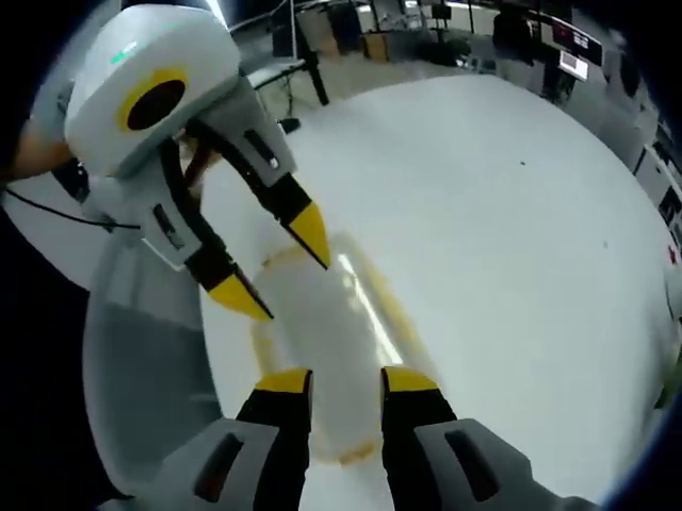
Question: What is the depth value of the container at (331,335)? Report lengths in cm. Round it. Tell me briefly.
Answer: The container at (331,335) sits 23 centimetres from the camera.

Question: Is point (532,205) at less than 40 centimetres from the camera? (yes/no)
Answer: yes

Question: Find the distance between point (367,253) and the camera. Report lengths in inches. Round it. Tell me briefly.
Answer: Seen from the camera, point (367,253) lies at a depth of 11 inches.

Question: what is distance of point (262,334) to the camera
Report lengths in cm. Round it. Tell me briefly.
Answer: Point (262,334) has a depth from the camera of 25 centimetres.

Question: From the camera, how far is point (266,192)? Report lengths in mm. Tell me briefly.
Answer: From the lens, point (266,192) is about 120 millimetres away.

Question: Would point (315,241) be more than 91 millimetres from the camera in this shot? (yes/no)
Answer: yes

